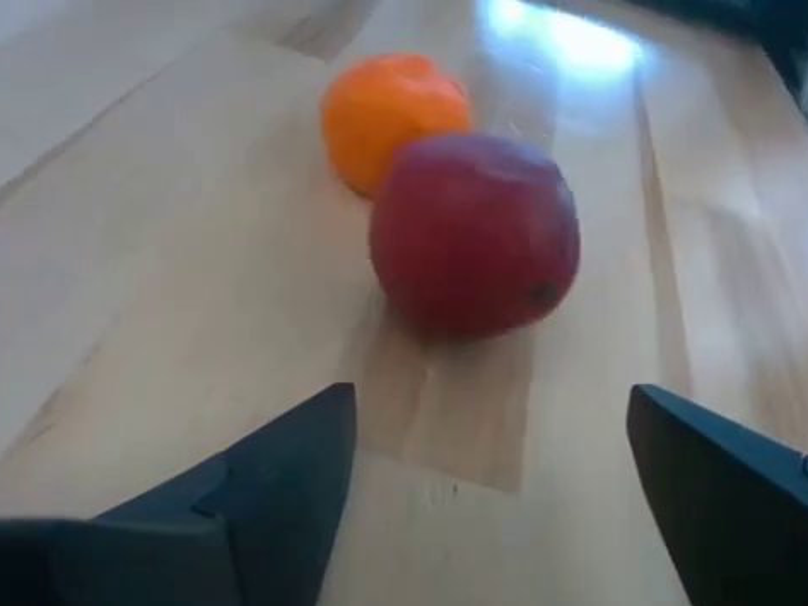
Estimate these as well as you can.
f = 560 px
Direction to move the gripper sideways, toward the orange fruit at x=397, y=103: left.
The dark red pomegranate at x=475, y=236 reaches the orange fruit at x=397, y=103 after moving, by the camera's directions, 1.9 centimetres left, 4.0 centimetres up and 3.5 centimetres forward.
